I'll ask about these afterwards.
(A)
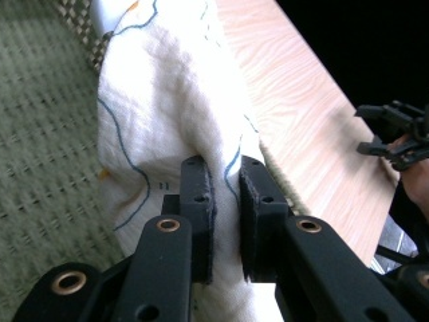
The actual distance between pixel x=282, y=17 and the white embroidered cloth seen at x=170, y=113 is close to 613 mm.
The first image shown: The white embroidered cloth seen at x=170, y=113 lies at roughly 102 mm from the camera.
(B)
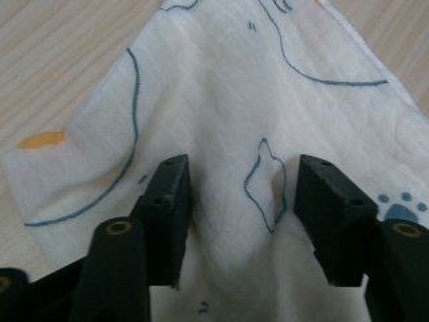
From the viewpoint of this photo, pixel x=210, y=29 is 105 mm away.
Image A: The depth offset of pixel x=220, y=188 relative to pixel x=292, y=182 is -312 mm.
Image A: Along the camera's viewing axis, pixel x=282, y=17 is 622 mm out.
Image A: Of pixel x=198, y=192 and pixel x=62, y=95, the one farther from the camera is pixel x=62, y=95.
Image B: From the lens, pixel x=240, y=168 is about 92 mm away.
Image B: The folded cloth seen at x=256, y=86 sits 99 mm from the camera.
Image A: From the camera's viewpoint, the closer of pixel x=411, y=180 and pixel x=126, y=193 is pixel x=126, y=193.
